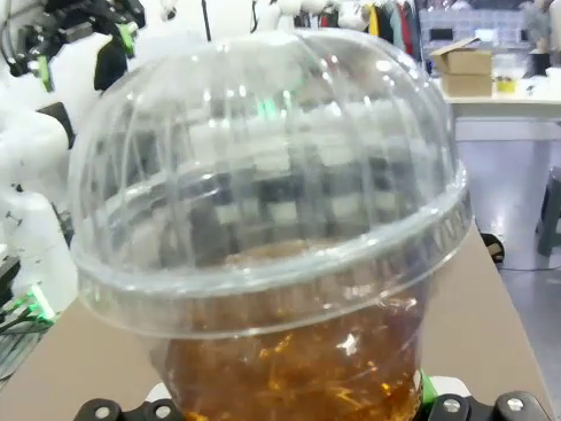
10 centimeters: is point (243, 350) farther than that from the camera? No.
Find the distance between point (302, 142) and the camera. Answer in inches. Around 3.0 inches.
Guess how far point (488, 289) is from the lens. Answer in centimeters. 43.5 centimeters from the camera.
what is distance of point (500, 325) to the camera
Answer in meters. Around 0.380 meters.
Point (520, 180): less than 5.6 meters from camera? Yes.
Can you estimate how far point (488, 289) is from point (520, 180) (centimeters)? Estimated: 278.9 centimeters.
